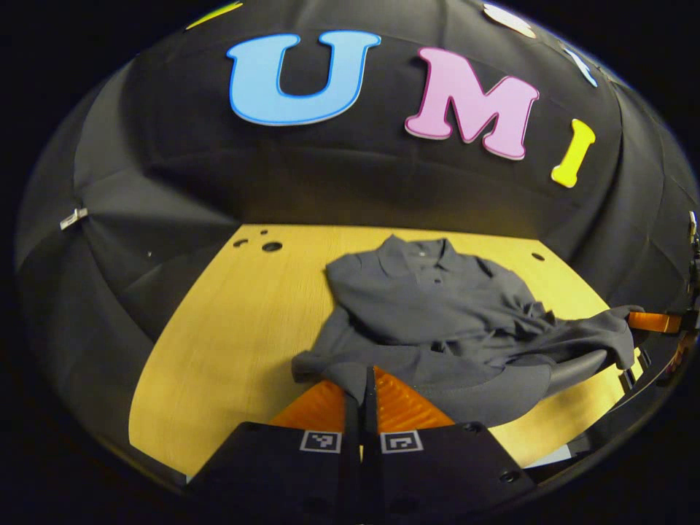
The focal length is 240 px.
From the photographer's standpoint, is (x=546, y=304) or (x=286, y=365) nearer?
(x=286, y=365)

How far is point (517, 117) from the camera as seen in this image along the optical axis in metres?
0.363

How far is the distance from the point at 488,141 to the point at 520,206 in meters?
0.298

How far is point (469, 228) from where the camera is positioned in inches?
26.99

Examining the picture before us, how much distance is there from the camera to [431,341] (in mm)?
284

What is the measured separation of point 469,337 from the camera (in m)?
0.287

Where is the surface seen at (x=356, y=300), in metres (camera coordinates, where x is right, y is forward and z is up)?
(0.010, 0.367, -0.069)

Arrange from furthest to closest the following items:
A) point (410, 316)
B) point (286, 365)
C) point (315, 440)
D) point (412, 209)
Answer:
point (412, 209) → point (410, 316) → point (286, 365) → point (315, 440)

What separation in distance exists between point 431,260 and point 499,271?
7.01 inches

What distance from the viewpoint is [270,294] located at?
1.343 ft

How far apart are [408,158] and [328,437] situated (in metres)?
0.587

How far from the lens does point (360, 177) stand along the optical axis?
1.806ft

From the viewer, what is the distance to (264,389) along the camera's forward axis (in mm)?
242

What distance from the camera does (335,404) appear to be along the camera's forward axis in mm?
95

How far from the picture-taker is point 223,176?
51.6cm

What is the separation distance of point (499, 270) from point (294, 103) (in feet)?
2.124

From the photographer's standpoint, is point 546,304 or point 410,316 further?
point 546,304

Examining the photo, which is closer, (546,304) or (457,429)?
(457,429)

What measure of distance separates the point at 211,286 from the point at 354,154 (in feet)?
1.494

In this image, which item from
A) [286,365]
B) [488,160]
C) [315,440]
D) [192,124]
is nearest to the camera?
[315,440]

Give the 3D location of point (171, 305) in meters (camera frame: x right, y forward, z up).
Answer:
(-0.504, 0.505, -0.134)

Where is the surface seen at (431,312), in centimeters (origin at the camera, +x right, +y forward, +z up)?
(11.9, 31.9, -8.3)

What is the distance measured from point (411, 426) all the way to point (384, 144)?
56.2cm
